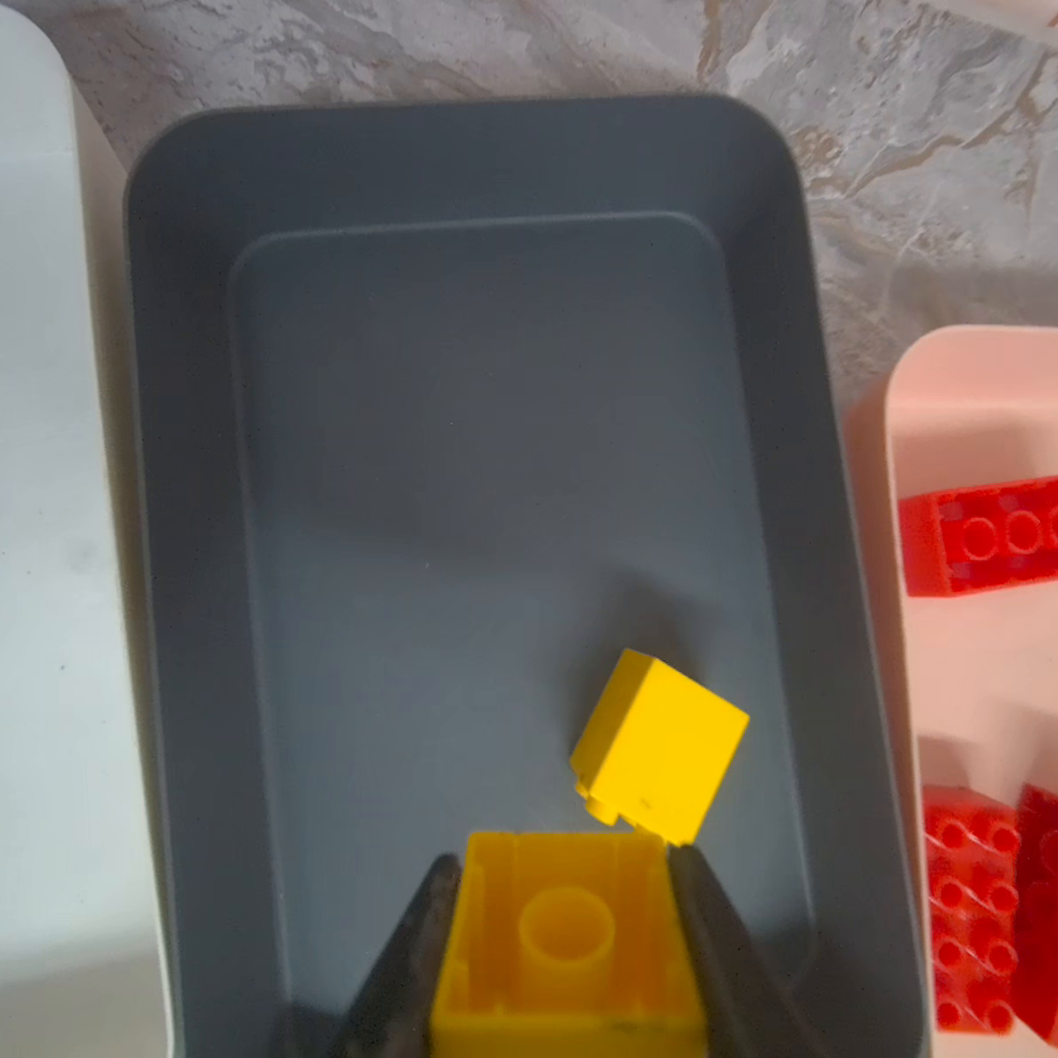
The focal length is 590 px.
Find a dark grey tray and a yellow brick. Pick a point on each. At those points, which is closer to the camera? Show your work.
Dark grey tray: at (175, 549), depth ≈ 15.4 cm
Yellow brick: at (565, 942), depth ≈ 7.8 cm
Depths: 7.8 < 15.4
Closer to the camera: yellow brick
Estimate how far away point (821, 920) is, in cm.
19.2
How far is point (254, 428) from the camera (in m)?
0.189
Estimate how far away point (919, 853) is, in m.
0.161
